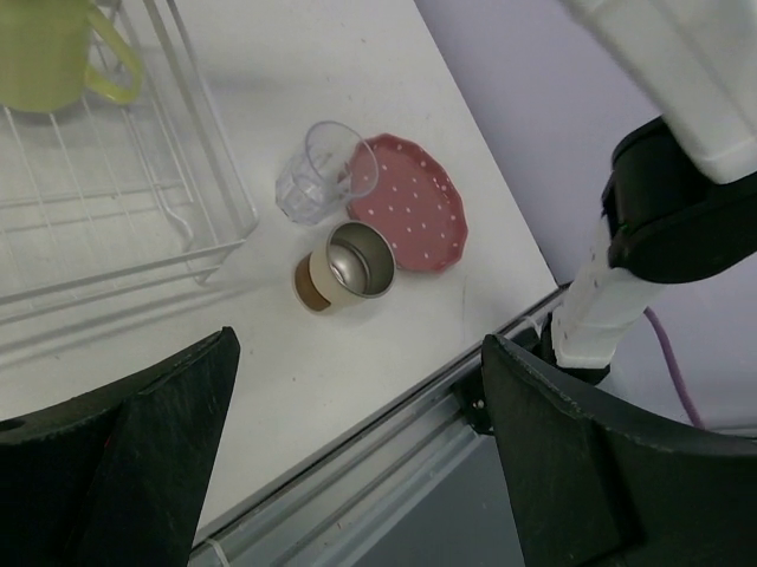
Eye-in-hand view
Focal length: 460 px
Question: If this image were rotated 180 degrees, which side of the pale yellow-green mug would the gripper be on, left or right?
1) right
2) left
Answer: 2) left

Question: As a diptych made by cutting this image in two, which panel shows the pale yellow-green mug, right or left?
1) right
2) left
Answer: 2) left

